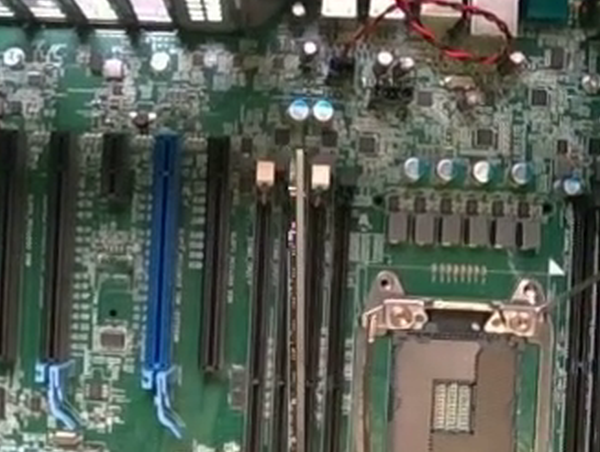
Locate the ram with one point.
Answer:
[300,340]

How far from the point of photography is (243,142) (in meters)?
0.287

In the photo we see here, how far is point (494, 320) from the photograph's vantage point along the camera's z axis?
0.947 ft

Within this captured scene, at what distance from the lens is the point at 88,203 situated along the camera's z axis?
11.11 inches

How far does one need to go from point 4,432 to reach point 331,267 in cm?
14.6

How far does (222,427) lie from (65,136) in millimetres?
130

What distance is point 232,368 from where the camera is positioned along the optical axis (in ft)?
0.927

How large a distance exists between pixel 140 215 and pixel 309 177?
0.068 meters

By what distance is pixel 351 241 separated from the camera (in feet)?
0.945

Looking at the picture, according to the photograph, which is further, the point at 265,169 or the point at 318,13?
the point at 318,13

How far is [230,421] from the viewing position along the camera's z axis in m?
0.282

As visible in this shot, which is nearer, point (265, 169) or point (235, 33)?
point (265, 169)

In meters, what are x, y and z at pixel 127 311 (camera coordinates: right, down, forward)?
(-0.069, 0.034, 0.281)

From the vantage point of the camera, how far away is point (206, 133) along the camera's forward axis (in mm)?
287

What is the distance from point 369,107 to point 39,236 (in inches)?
5.53

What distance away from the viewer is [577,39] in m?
0.297

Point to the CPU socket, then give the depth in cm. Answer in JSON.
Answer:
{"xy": [455, 403], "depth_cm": 28.6}

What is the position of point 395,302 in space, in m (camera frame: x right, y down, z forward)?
(0.037, 0.030, 0.284)
